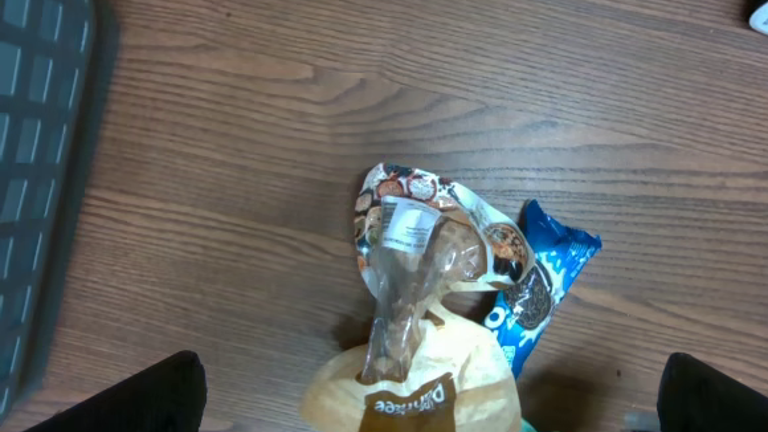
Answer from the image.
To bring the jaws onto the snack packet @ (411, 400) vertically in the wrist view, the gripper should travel 162 millimeters down.
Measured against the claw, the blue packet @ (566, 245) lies right.
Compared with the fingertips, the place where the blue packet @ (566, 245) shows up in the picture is higher.
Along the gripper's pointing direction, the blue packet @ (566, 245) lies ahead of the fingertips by 192 millimeters.
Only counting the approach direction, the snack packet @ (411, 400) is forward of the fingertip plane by 138 millimeters.
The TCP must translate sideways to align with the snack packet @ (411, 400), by 9 millimeters to the left.
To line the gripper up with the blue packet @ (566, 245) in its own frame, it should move 98 millimeters to the right and 72 millimeters down.
